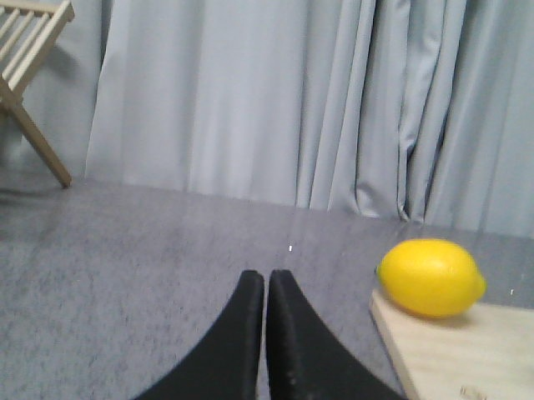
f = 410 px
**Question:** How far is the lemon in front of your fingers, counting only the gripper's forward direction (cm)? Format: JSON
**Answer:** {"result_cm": 20.4}

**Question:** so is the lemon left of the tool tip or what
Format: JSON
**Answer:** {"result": false}

